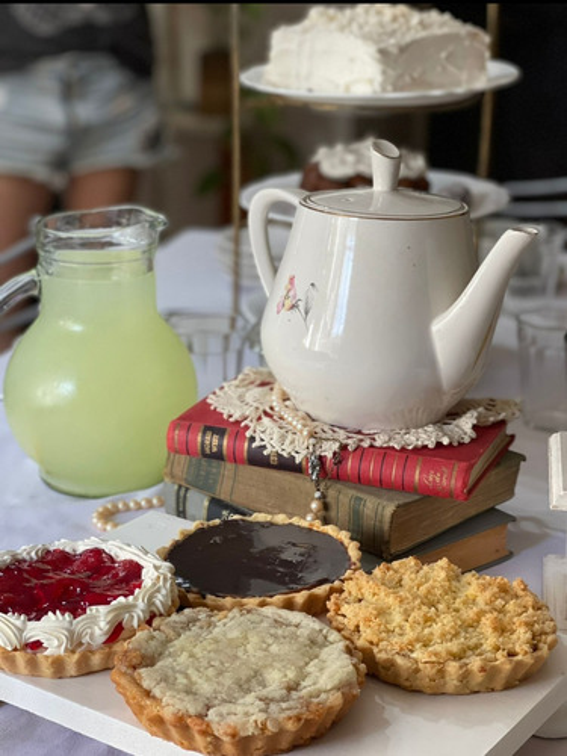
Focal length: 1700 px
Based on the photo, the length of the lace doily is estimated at 19 cm.
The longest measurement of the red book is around 19 cm.
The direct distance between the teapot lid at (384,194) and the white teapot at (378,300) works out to 7 cm.
